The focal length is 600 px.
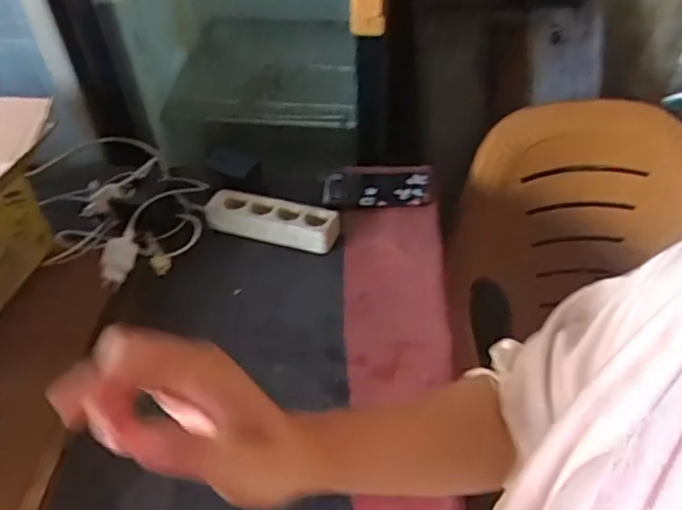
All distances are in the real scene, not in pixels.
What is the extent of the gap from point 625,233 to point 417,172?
46.5 cm

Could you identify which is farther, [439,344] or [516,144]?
[516,144]

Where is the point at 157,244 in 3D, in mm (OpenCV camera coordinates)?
(-274, -15, 893)

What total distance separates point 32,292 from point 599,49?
1.541 meters

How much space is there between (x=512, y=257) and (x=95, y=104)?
2.634 ft

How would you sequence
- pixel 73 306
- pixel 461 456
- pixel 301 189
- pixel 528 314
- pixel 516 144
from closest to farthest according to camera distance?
pixel 461 456 → pixel 73 306 → pixel 301 189 → pixel 516 144 → pixel 528 314

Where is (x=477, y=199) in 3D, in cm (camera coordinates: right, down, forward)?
(24.9, -10.1, 109.0)

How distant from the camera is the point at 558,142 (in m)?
1.097

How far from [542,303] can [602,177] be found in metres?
0.265

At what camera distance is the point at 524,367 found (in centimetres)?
38.8

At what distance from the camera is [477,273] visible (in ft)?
3.784

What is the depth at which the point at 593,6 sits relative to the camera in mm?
1528

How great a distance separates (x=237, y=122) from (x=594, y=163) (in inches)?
27.35

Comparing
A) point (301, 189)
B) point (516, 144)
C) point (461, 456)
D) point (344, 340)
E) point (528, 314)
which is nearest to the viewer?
point (461, 456)

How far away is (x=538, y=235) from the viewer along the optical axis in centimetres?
115.3

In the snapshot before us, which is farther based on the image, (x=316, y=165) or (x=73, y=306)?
(x=316, y=165)

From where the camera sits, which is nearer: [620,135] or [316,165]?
[620,135]

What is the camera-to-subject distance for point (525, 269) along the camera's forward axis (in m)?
1.170

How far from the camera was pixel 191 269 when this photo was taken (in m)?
0.855

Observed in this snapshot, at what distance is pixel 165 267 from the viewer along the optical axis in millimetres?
860

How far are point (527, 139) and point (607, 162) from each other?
18.4 cm

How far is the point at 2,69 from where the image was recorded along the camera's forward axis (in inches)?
39.88

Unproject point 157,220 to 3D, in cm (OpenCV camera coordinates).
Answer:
(-28.4, -5.3, 92.8)
